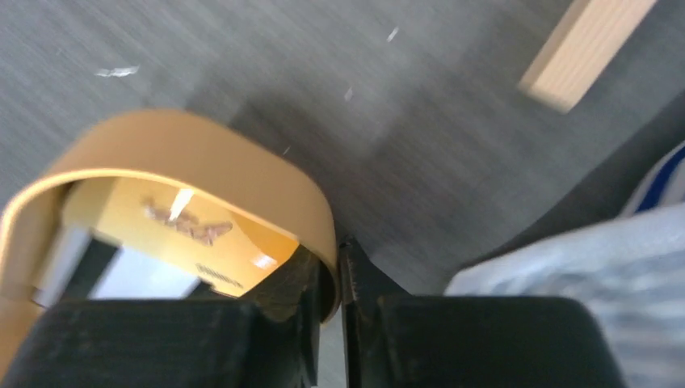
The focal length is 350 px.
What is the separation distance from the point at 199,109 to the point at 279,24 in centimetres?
5.3

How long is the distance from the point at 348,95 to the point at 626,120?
0.295 feet

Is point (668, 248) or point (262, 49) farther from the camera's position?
point (262, 49)

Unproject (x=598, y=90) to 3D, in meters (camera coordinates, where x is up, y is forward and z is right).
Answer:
(0.033, 0.106, 0.080)

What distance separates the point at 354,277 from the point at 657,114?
103 millimetres

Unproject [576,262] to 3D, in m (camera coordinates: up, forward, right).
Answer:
(-0.021, 0.115, 0.079)

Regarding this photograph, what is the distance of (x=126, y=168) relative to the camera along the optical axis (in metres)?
0.092

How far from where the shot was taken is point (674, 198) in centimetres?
9.3

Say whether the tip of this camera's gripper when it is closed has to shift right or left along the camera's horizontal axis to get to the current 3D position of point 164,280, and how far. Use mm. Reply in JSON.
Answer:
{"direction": "left", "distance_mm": 71}

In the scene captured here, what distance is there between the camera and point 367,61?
0.411ft

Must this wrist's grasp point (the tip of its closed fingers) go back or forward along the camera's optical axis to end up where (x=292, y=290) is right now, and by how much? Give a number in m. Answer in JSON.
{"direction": "back", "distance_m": 0.064}

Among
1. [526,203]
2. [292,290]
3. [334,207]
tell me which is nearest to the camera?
[292,290]

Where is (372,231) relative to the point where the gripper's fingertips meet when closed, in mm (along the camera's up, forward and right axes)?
(4, -1, 18)

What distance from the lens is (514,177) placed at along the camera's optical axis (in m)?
0.123

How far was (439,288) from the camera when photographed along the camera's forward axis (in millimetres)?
148

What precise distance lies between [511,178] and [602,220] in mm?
33

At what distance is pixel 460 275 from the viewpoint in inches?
5.49

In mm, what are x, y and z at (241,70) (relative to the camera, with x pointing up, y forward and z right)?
(52, 142, -39)

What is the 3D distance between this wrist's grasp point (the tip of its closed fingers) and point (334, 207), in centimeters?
1.4

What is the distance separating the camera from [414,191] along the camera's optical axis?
0.137 metres

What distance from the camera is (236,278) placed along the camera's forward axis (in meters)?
0.149

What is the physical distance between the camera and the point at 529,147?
0.118 metres

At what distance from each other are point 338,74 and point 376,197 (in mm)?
50

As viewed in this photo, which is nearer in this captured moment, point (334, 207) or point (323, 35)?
point (323, 35)

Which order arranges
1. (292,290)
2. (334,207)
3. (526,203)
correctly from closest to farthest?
(292,290), (526,203), (334,207)

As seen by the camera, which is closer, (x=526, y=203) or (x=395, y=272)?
(x=526, y=203)

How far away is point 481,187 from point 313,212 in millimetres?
62
